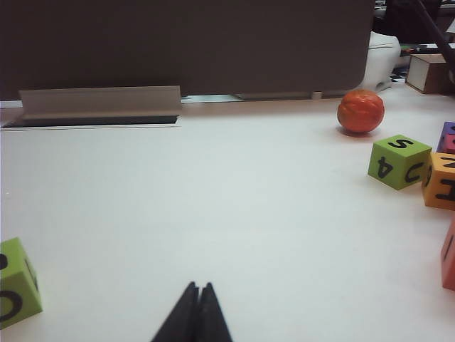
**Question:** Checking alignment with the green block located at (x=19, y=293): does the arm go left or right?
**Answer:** Left.

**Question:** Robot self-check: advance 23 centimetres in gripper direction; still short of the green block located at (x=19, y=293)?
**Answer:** No.

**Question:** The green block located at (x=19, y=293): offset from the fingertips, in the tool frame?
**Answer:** 16.5 centimetres left; 14.1 centimetres down; 10.6 centimetres forward.

